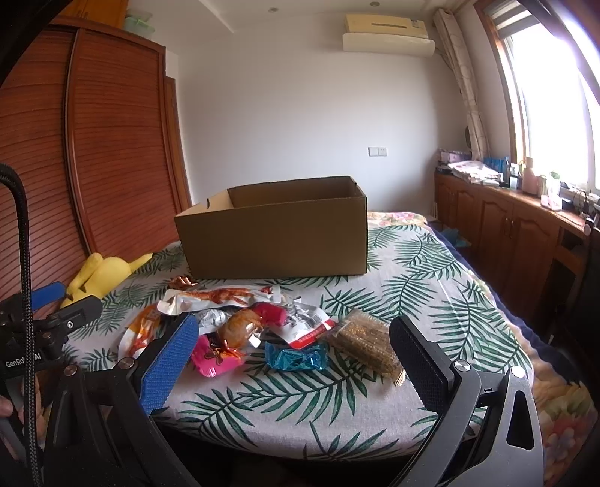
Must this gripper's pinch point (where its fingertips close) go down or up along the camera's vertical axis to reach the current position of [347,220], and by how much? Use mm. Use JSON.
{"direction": "up", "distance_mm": 76}

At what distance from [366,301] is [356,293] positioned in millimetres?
22

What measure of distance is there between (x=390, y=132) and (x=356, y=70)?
2.218ft

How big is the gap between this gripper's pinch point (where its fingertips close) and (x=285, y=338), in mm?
107

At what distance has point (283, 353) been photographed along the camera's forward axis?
19.9cm

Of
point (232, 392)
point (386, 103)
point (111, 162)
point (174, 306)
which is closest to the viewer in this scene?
point (232, 392)

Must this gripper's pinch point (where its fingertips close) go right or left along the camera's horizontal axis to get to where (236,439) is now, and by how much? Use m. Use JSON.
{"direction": "left", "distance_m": 0.048}

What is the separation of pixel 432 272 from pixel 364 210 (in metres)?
0.15

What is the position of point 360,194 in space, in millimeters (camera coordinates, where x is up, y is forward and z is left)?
(83, 335, -101)

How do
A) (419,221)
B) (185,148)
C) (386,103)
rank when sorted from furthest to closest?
(185,148), (386,103), (419,221)

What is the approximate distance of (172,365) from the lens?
76 mm

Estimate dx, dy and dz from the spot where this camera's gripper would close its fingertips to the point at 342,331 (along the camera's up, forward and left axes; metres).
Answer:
(-0.046, 0.087, -0.047)

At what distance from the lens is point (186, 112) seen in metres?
1.94

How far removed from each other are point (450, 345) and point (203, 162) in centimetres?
247.7

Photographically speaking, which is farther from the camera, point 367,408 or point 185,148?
point 185,148

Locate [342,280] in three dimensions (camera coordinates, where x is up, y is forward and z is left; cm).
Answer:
(-4.8, 34.1, -7.3)

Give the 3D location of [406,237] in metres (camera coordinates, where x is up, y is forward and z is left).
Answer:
(0.023, 0.448, -0.238)

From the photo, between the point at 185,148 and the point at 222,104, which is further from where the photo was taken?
the point at 185,148

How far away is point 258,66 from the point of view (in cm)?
168.9

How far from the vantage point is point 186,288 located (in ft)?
1.18

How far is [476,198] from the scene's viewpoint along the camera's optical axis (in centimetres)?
124.3

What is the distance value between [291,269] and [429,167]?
85.61 inches

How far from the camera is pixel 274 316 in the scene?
242 millimetres

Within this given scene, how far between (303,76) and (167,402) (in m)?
2.33

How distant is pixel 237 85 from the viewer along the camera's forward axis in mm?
1795

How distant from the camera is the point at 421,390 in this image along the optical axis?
0.07 m
